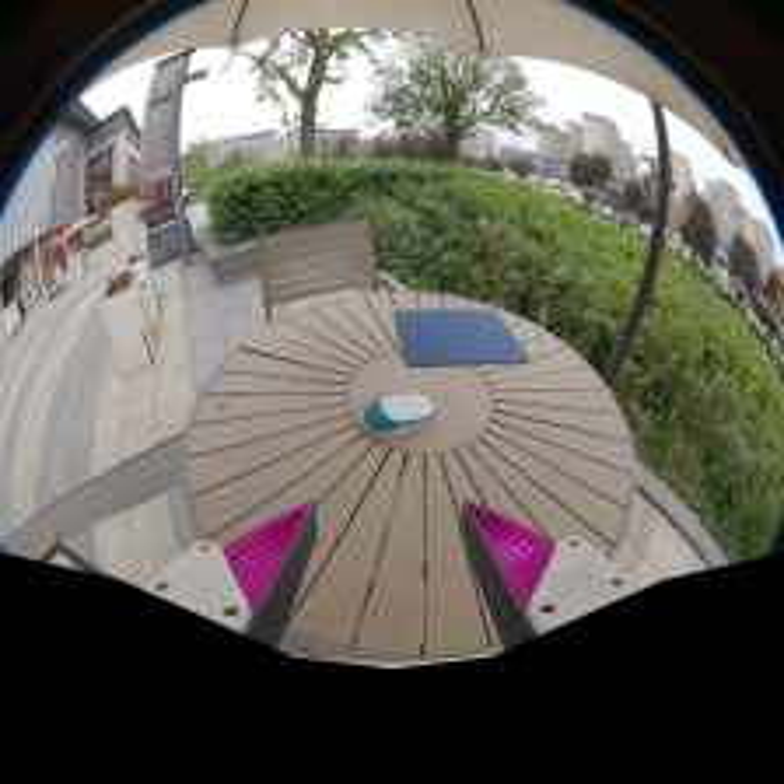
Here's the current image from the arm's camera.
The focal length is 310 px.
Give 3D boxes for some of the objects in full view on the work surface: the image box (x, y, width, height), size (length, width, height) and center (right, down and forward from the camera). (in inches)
white and teal mouse: [364, 392, 70, 42], [3.9, 2.1, 1.1], [0.5, 1.3, 17.3] in

